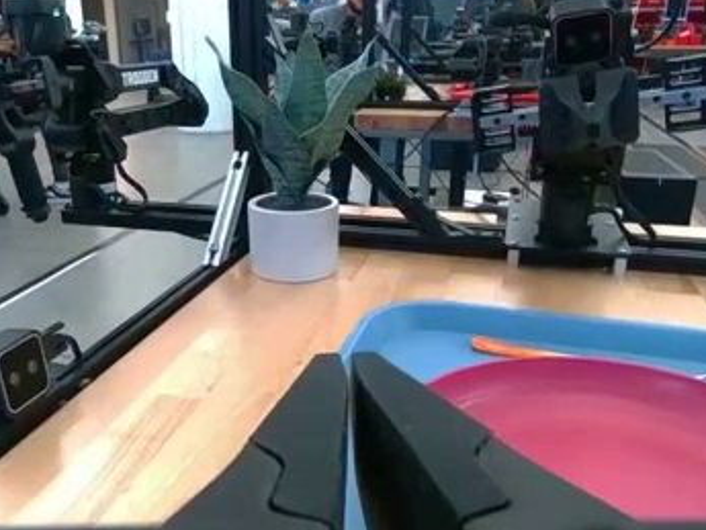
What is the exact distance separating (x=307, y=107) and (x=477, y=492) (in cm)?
62.3

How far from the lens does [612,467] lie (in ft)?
1.281

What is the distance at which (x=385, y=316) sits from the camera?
1.850ft

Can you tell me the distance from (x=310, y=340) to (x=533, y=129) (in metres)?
0.278

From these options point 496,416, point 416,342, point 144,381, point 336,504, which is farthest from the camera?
point 416,342

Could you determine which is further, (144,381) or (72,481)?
(144,381)

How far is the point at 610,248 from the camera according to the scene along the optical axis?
28.80 inches

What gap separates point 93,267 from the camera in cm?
277.4

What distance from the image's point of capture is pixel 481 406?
410mm

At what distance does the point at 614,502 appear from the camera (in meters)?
0.365

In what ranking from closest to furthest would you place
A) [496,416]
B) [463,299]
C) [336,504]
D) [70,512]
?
1. [336,504]
2. [70,512]
3. [496,416]
4. [463,299]

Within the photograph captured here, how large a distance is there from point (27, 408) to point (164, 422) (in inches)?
3.51

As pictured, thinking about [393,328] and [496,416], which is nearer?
[496,416]

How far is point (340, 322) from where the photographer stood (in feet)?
1.925

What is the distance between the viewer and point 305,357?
523 mm

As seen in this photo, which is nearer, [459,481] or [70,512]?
[459,481]

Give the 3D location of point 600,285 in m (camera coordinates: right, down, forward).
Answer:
(0.244, 0.021, 0.683)

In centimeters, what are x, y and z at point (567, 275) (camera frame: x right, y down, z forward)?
(22.0, 1.1, 70.8)

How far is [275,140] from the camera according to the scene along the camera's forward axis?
0.668 meters

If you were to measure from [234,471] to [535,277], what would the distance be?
664 millimetres

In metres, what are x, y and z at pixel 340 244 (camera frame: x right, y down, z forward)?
(-0.017, -0.025, 0.807)

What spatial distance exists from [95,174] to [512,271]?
22.80 inches
